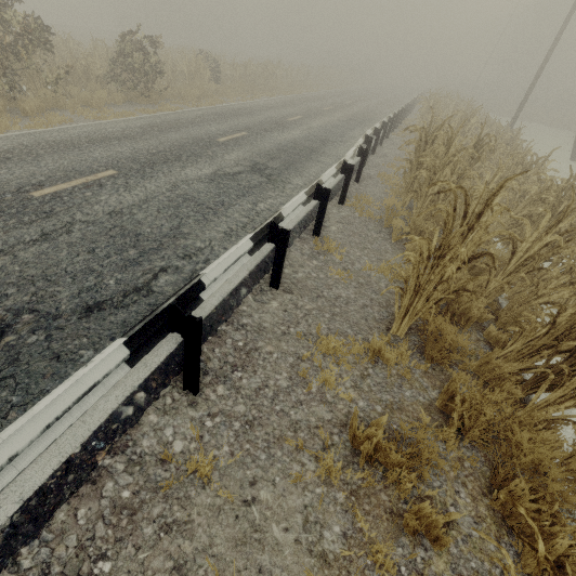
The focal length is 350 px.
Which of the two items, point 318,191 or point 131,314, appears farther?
point 318,191

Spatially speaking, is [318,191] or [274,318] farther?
[318,191]

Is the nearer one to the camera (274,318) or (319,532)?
(319,532)

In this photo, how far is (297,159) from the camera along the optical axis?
9.82 metres

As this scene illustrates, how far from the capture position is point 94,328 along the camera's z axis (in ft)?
10.9

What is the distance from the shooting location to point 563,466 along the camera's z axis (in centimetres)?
339

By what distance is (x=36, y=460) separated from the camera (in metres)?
2.31

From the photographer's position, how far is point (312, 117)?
16.3 metres

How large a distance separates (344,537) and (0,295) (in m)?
3.88

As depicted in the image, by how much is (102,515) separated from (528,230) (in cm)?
579

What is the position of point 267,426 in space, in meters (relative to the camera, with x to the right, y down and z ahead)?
(-0.18, 1.23, 3.08)

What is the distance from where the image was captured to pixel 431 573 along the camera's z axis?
7.95 feet

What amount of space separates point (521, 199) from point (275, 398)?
8703mm

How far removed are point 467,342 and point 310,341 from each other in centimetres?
165

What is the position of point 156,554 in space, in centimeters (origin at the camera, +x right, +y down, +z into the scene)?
(-84, 171, 217)

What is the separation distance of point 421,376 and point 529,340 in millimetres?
1526

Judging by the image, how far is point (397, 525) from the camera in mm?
2626

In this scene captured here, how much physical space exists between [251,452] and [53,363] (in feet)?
6.22

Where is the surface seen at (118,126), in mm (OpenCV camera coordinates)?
(-4944, -4716, 9772)

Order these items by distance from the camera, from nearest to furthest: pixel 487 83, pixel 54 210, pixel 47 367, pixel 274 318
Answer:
pixel 47 367, pixel 274 318, pixel 54 210, pixel 487 83

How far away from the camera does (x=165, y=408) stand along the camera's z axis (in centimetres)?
297

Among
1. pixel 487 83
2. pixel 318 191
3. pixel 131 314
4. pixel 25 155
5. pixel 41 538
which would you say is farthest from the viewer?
pixel 487 83

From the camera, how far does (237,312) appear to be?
166 inches
